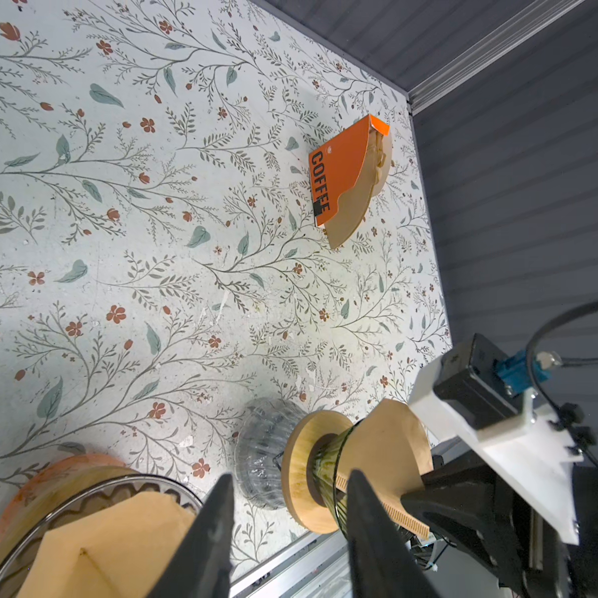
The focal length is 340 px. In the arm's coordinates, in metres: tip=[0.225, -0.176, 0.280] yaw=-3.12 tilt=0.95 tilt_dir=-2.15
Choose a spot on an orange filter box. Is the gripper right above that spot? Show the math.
Orange filter box: at (351, 160)
Going straight down, the gripper lands at: (98, 430)
Offset right in the image ≈ 0.256 m
Offset up in the image ≈ 0.321 m
Image right, in the arm's axes = (cos(yaw), sin(yaw)) = (cos(-3.12), sin(-3.12)) = (-1.000, -0.022)
Image up, in the arm's axes = (-sin(yaw), cos(yaw)) = (0.022, -1.000)
Move = offset right × image right + offset up × image up = 0.256 × (-1.000, -0.022) + 0.321 × (0.022, -1.000) = (-0.249, -0.327) m
Goal = tip + move = (0.225, -0.176) + (-0.249, -0.327) = (-0.024, -0.503) m
Distance to move = √((-0.249)² + (-0.327)²) = 0.411 m
Lined up (within 0.02 m)? 0.411 ≥ 0.02, so no
